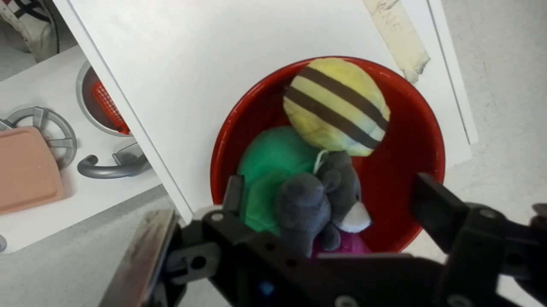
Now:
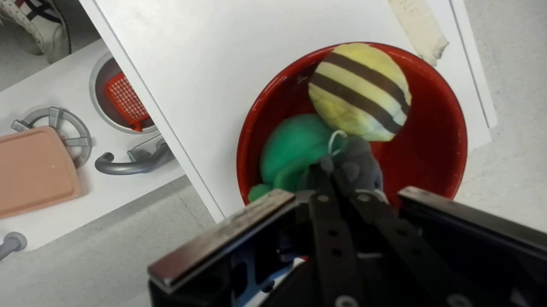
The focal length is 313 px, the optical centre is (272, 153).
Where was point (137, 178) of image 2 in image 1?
[122, 181]
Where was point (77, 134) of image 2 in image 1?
[62, 135]
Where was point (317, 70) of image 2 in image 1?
[292, 84]
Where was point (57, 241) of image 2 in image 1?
[41, 243]
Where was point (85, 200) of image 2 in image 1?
[69, 202]
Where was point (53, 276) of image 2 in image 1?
[36, 278]
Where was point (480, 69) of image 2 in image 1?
[461, 85]
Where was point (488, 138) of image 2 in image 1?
[469, 154]
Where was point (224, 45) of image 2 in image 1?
[203, 54]
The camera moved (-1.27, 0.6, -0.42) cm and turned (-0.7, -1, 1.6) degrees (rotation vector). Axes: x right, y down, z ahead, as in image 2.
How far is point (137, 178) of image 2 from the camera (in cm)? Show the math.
Same point in image 1: (122, 181)
Lens distortion: small
Without the rotation = (122, 181) rotated by (0.7, 1, -1.6) degrees = (130, 181)
Parallax in x = 130 - 137 = -7 px, too small to triangulate
Depth ~ 65.1 cm
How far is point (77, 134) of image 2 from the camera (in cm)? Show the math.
Same point in image 1: (62, 135)
Lens distortion: small
Without the rotation = (62, 135) rotated by (0.7, 1, -1.6) degrees = (69, 137)
Parallax in x = 69 - 77 = -8 px, too small to triangulate
Depth ~ 62.2 cm
